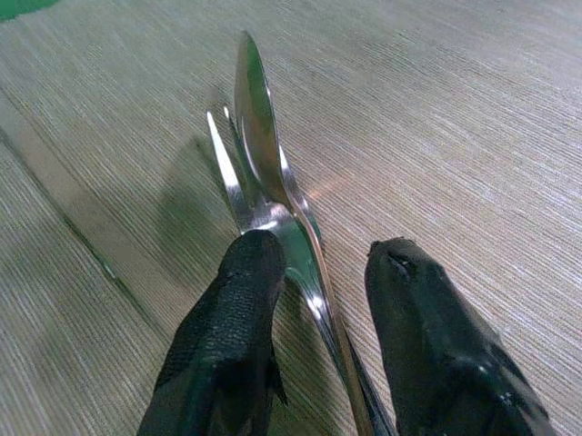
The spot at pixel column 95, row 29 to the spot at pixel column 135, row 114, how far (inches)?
2.9 in.

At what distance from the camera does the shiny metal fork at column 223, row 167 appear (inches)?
5.9 in.

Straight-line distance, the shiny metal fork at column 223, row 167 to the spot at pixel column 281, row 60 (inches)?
2.7 in.

